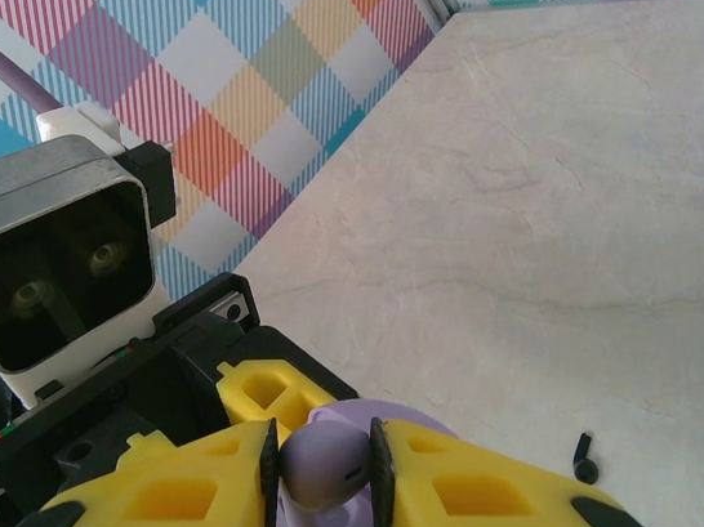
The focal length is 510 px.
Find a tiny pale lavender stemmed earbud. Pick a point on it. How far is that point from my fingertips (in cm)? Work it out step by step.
Where the fingertips would meet: pixel (324, 446), depth ≈ 9.3 cm
Tiny pale lavender stemmed earbud: pixel (326, 456), depth ≈ 8.4 cm
Ahead = object depth − fingertip depth = 8.4 − 9.3 = -0.9 cm
Right of the fingertips ≈ 0.0 cm
Down from the fingertips ≈ -0.2 cm
Distance = √(ahead² + right² + down²) = √((-0.9)² + 0.0² + (-0.2)²) = 0.9 cm
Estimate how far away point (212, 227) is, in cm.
74.6
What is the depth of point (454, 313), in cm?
44.3
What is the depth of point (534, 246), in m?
0.430
